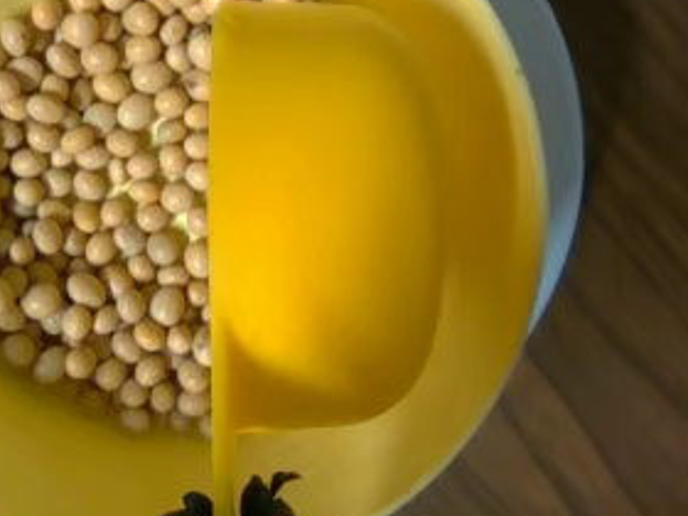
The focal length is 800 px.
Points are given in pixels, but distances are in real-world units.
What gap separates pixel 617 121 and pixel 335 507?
126 mm

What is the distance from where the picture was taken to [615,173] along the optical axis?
0.215 metres

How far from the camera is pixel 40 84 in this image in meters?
0.151

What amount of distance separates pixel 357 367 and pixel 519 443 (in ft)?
0.455

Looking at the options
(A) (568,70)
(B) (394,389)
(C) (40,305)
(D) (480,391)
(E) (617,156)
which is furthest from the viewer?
(E) (617,156)

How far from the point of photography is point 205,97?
0.156 metres

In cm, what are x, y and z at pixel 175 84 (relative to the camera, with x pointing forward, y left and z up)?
(15.7, 3.4, 3.5)

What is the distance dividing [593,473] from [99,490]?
0.459ft

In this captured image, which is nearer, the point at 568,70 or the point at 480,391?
the point at 480,391

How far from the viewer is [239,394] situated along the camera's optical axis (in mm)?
95

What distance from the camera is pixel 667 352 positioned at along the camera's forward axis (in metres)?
0.224

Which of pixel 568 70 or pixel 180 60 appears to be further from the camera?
pixel 568 70

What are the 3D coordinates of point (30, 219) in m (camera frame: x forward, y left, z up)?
(0.158, 0.065, 0.008)

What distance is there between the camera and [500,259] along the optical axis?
132 millimetres

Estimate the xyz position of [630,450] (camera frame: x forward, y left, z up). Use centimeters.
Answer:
(22.8, -7.5, -5.2)

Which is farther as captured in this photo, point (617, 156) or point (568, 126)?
point (617, 156)

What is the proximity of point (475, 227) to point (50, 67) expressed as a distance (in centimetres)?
8.6

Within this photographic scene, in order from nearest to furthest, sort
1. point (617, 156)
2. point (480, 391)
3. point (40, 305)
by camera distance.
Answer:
point (480, 391), point (40, 305), point (617, 156)

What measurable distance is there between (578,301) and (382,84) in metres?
0.136

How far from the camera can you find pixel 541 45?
0.559ft

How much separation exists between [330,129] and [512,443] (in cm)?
15.3

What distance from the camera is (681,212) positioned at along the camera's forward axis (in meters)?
0.218

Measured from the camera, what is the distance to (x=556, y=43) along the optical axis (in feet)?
0.571
